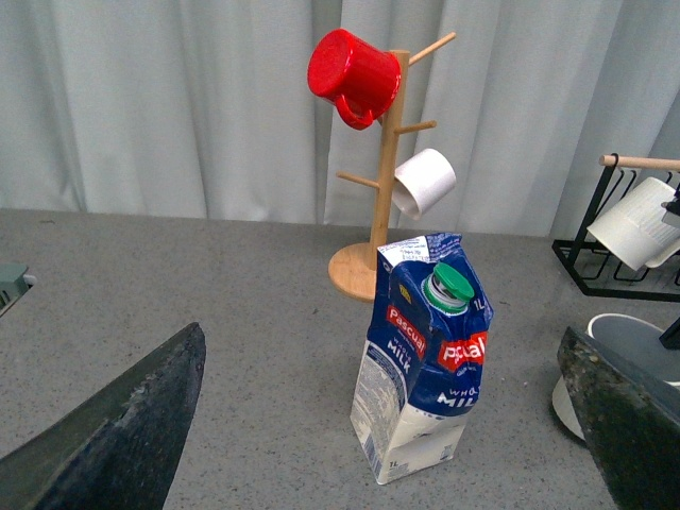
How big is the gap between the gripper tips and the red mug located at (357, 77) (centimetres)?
35.3 cm
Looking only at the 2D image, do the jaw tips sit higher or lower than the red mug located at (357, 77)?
lower
